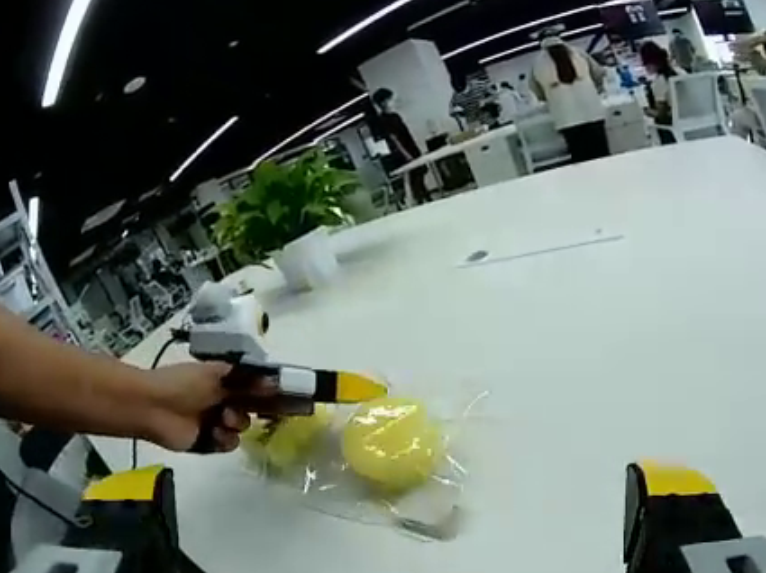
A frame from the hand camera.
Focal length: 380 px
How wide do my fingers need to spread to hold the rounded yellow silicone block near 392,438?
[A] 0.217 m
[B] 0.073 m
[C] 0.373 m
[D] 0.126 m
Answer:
B
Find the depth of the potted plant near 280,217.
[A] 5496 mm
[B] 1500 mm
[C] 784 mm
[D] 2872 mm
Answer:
C
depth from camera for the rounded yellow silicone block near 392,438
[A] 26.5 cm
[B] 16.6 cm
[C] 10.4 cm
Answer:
A
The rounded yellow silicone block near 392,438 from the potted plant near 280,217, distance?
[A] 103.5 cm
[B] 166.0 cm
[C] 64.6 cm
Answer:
C
